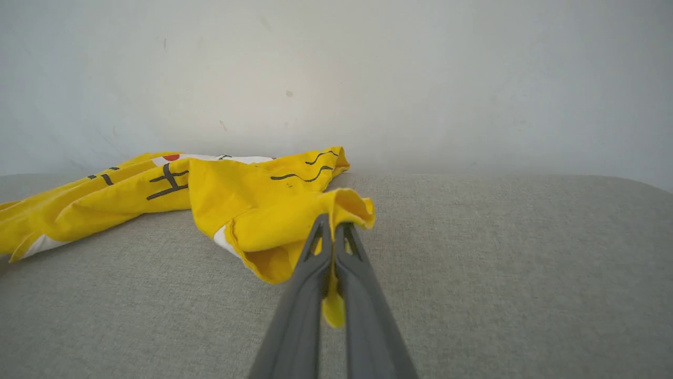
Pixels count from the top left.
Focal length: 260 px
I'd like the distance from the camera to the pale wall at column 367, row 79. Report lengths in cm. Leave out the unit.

32.3

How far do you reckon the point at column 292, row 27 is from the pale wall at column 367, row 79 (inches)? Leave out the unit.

4.1

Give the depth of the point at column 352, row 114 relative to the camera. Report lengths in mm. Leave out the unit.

360

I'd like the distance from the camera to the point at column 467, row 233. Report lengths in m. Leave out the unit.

0.218

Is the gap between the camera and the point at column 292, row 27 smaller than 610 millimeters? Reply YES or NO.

YES

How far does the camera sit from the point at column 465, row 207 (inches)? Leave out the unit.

9.5

